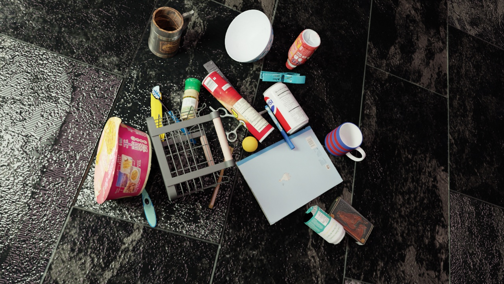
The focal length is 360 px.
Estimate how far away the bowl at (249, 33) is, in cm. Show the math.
Edge pixels: (248, 10), (248, 62)
Actual size across the line of sight ~ 14.7 cm
Size in the image = 62 - 10 = 52 px
Distance from the camera = focal length * actual size / size in the image = 360 * 14.7 / 52 = 101.8 cm
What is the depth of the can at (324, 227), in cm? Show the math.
Edge pixels: (306, 211), (342, 239)
Actual size across the line of sight ~ 11.5 cm
Size in the image = sqrt((342 - 306)**2 + (239 - 211)**2) = 46 px
Distance from the camera = focal length * actual size / size in the image = 360 * 11.5 / 46 = 90.0 cm
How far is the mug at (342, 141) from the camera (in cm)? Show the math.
Edge pixels: (324, 141), (362, 141)
Actual size across the line of sight ~ 10.4 cm
Size in the image = 362 - 324 = 38 px
Distance from the camera = focal length * actual size / size in the image = 360 * 10.4 / 38 = 98.5 cm
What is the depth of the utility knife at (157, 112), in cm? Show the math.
Edge pixels: (156, 85), (161, 139)
Actual size across the line of sight ~ 13.2 cm
Size in the image = sqrt((161 - 156)**2 + (139 - 85)**2) = 54 px
Distance from the camera = focal length * actual size / size in the image = 360 * 13.2 / 54 = 88.0 cm
